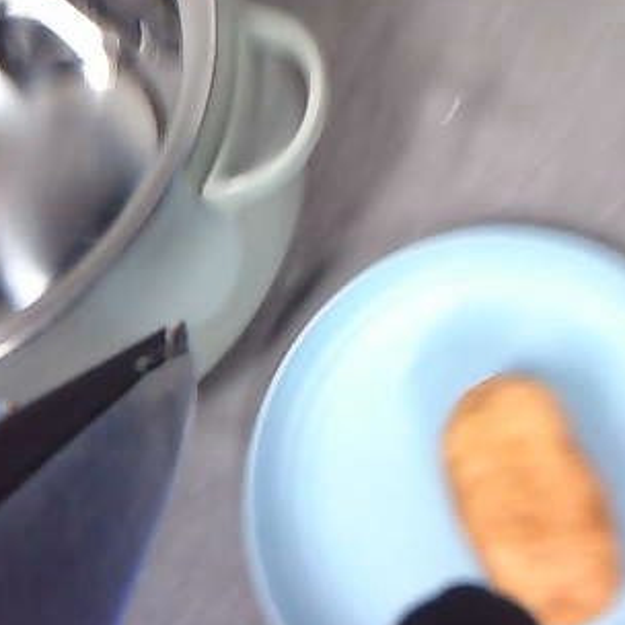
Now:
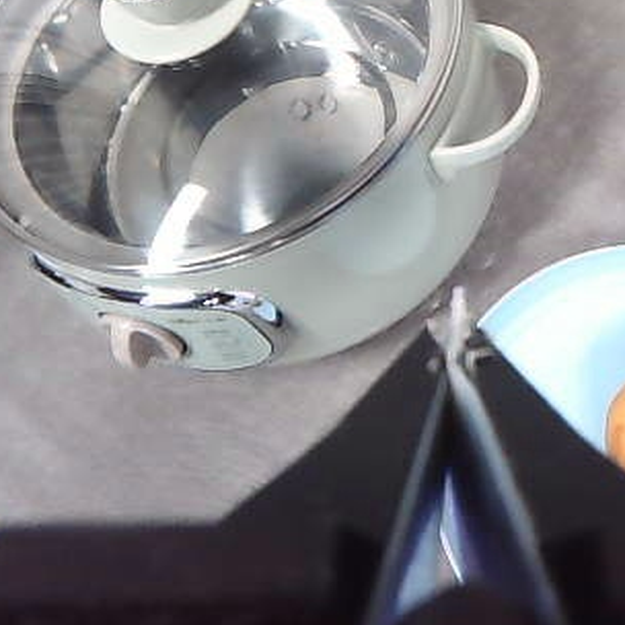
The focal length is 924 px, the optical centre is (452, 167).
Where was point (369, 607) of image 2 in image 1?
on the gripper
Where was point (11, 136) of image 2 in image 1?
out of view
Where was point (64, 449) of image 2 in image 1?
out of view
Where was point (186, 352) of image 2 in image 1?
out of view
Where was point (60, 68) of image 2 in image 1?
out of view
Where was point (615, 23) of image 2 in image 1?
out of view
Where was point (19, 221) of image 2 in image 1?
out of view
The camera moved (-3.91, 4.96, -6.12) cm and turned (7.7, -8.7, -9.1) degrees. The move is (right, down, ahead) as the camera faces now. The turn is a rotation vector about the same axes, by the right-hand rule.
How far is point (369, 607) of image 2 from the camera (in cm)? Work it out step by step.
Match in image 1: it moves with the camera, so can't triangulate
Depth by eye: about 7.0 cm
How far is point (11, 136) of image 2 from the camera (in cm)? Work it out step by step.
Match in image 1: out of view, so can't triangulate
Depth by eye: about 42.8 cm
